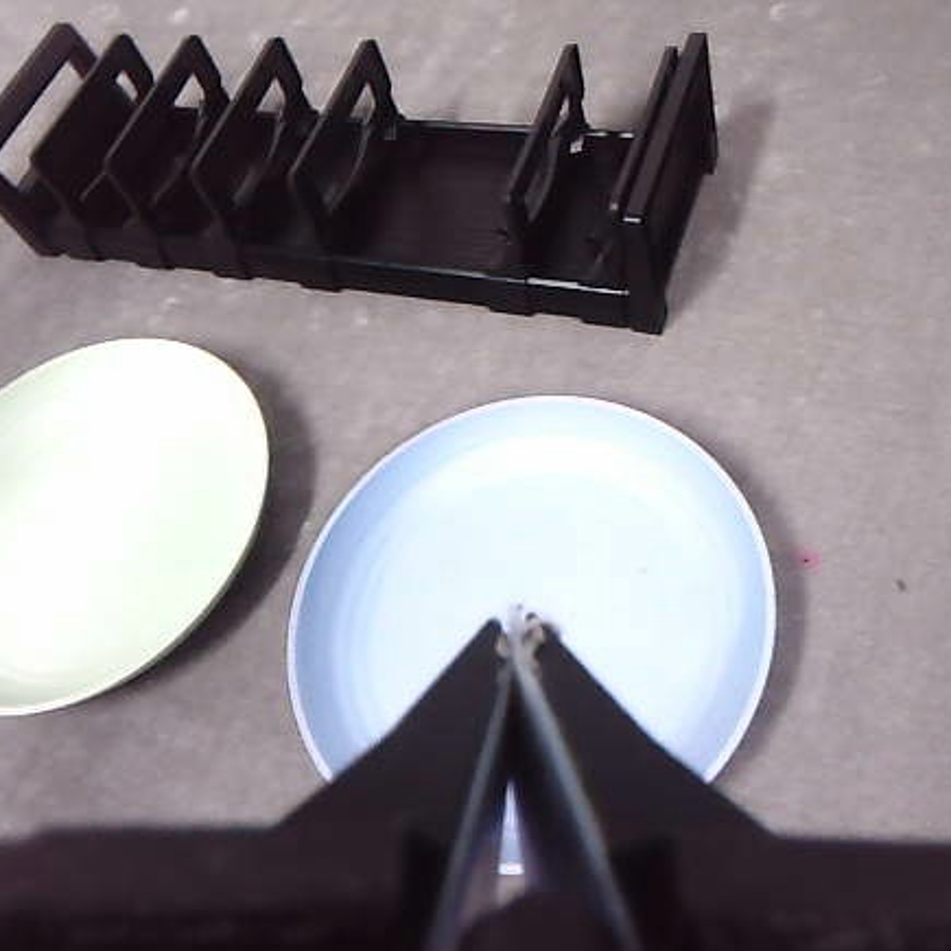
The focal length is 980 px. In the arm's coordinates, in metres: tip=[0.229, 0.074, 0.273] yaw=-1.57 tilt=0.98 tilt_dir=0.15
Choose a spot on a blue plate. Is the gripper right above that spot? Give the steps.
Blue plate: pixel (541, 565)
Where the gripper would land: (674, 936)
Offset right in the image ≈ -0.046 m
Offset up in the image ≈ 0.146 m
Image right, in the arm's axes = (cos(yaw), sin(yaw)) = (cos(-1.57), sin(-1.57)) = (0.001, -1.000)
Image up, in the arm's axes = (-sin(yaw), cos(yaw)) = (1.000, 0.001)
Move = offset right * image right + offset up * image up = -0.046 * (0.001, -1.000) + 0.146 * (1.000, 0.001) = (0.146, 0.046) m
Goal = tip + move = (0.229, 0.074) + (0.146, 0.046) = (0.375, 0.120) m
Length of the move = sqrt(0.146^2 + 0.046^2) = 0.153 m
Lined up (within 0.02 m)? 0.153 >= 0.02, so no
